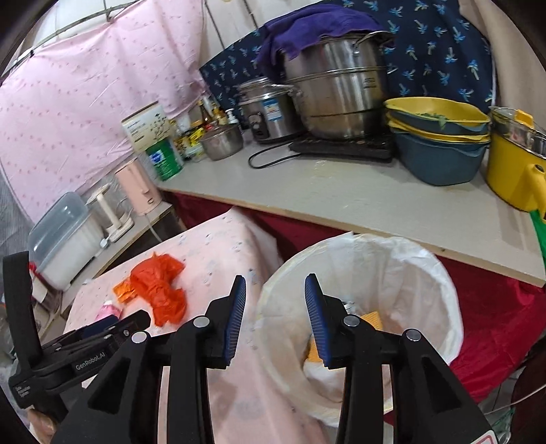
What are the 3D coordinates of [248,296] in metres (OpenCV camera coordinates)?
(-0.039, 0.098, 0.299)

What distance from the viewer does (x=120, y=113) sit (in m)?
0.736

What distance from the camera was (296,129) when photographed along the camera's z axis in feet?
2.290

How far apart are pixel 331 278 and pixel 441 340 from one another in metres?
0.209

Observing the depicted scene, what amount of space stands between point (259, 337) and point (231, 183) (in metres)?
0.442

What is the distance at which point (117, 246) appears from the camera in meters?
0.678

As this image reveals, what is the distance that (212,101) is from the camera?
3.697 ft

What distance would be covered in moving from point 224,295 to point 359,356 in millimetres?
280

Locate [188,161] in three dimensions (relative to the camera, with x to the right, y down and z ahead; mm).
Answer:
(-459, -365, 1023)

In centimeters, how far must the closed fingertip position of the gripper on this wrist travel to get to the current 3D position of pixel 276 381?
12.6

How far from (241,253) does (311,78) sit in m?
0.408

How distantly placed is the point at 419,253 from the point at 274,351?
219 millimetres

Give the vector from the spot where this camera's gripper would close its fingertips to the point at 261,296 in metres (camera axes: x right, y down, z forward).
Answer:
(-0.018, 0.052, 0.141)

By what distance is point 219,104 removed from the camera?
44.63 inches

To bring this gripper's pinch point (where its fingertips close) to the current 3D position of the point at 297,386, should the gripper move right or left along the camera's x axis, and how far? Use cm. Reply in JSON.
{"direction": "right", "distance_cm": 2.3}

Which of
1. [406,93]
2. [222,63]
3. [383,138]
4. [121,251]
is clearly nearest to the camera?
[383,138]

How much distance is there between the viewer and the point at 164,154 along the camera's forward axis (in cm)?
83.3

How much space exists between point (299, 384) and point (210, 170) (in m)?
0.727

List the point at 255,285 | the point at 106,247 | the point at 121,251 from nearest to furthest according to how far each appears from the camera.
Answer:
the point at 255,285
the point at 121,251
the point at 106,247

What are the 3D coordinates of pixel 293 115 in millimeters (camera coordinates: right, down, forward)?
(67, -401, 667)

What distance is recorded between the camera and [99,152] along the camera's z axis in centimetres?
72.9

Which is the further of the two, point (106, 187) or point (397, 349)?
point (106, 187)

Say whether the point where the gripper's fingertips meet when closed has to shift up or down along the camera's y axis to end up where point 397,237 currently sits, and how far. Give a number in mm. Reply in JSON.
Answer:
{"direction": "up", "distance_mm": 25}

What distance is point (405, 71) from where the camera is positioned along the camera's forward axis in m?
0.476

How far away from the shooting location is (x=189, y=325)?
76mm

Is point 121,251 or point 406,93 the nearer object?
point 406,93
